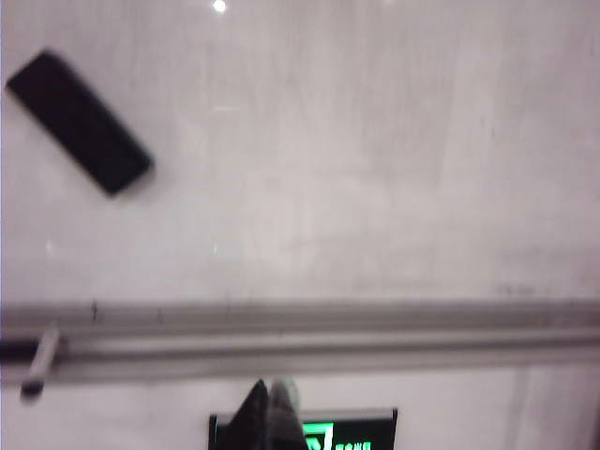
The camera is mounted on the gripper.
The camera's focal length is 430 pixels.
**How far is the black magnetic whiteboard eraser near (80, 123) to the point at (187, 221), in millimeters? Number only.**
129

**Calculate the distance from the point at (487, 82) to the point at (355, 348). Measure in millimeters. Number only.**
303

**depth check: the point at (355, 348) vs the black magnetic whiteboard eraser near (80, 123), which is farther**
point at (355, 348)

**Distance of the point at (259, 42) from the lens, in millimeters? Number only.**
398

